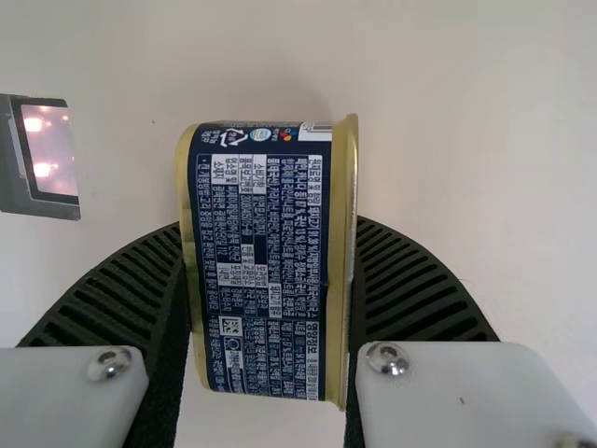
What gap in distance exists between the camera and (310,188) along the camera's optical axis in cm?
9.4

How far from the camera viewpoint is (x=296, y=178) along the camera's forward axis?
0.094 meters

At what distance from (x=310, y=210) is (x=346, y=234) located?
0.45 inches

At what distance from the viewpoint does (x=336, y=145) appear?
0.300 feet

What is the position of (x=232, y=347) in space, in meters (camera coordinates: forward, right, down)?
(0.109, -0.020, 0.039)

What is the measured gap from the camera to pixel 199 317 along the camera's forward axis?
10.8 centimetres

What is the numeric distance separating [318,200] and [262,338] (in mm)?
45

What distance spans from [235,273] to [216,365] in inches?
1.29

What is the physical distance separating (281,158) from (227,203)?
1.9 cm

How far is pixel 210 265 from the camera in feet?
0.336

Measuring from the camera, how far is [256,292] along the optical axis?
10.3 centimetres

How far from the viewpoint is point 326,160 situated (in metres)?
0.092

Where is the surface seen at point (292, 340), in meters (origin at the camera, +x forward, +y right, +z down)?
(0.106, -0.002, 0.035)

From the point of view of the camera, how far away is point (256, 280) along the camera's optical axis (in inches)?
4.01

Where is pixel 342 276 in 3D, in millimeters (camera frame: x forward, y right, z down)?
(98, 12, 16)

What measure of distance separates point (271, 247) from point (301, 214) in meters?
0.013

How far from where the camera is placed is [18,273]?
176 mm

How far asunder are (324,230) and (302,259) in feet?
0.034
